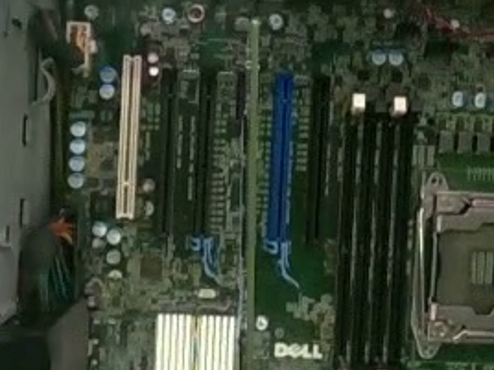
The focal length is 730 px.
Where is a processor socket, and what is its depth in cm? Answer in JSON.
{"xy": [482, 256], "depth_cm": 39.9}
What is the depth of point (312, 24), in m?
0.40
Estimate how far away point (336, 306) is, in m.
0.40
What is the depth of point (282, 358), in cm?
39.9
